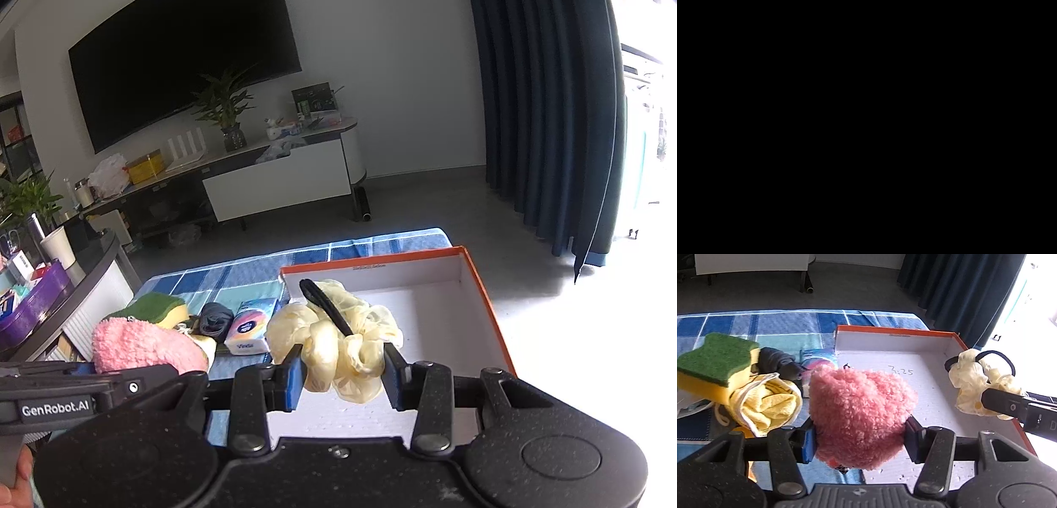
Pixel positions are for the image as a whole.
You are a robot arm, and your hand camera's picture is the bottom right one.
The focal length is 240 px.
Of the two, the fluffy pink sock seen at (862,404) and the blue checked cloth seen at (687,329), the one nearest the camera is the fluffy pink sock.
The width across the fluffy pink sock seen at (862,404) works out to 1.9 inches.
